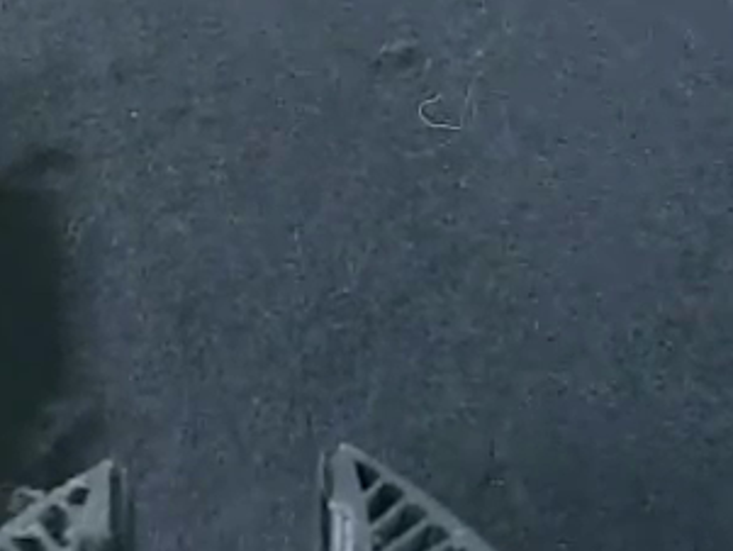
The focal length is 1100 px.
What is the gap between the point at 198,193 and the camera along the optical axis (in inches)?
9.93

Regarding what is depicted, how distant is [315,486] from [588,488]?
51 mm

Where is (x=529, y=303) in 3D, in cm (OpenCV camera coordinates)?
(3.3, 0.6, 23.5)

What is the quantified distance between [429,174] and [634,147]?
4.5 centimetres

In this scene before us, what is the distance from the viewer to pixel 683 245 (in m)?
0.242

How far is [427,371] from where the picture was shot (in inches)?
8.92

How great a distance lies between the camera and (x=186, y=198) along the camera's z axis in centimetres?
25.1

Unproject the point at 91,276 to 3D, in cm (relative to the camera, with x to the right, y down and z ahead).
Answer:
(-6.1, 0.0, 24.0)

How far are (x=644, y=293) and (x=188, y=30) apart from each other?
0.129m

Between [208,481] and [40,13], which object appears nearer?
[208,481]

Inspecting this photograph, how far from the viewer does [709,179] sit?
25.1 centimetres

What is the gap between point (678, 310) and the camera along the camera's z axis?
23.3 cm

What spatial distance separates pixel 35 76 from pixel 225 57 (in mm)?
48

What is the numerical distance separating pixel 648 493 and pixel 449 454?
0.037 m

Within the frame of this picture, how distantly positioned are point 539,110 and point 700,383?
0.244 ft

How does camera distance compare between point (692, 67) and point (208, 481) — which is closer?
point (208, 481)

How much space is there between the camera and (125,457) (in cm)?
21.6

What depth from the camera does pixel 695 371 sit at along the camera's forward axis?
22.6 centimetres

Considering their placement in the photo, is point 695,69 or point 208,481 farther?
point 695,69

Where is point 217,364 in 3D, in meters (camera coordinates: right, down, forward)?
(-0.031, 0.018, 0.228)

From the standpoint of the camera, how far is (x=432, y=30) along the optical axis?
0.276 m
